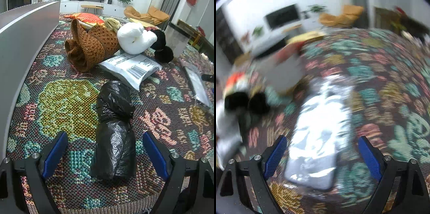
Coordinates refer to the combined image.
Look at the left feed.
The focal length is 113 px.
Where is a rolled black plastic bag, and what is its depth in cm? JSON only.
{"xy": [115, 132], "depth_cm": 11.3}
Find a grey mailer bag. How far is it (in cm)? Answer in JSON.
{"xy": [132, 68], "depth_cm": 20.6}
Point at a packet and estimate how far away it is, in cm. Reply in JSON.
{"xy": [198, 84], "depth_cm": 28.8}
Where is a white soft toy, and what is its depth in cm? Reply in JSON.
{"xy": [134, 38], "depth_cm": 20.5}
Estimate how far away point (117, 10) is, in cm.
222.0
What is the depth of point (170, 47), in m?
0.302
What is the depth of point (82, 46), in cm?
17.5
